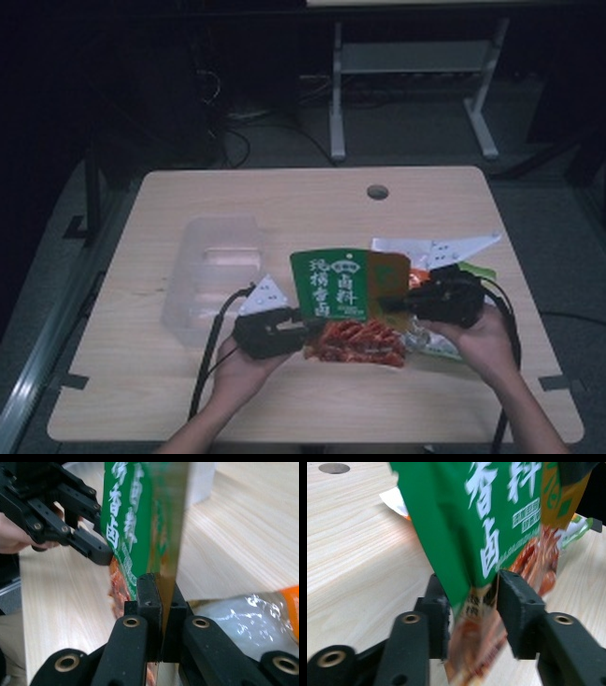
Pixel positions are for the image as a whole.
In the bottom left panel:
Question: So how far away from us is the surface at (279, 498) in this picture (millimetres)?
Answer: 330 mm

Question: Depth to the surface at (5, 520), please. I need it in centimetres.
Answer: 21.8 cm

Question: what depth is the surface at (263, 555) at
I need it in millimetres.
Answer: 270 mm

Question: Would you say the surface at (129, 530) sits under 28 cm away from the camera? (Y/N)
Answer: Y

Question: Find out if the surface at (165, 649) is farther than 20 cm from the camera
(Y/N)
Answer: N

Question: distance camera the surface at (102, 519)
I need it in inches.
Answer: 7.1 in

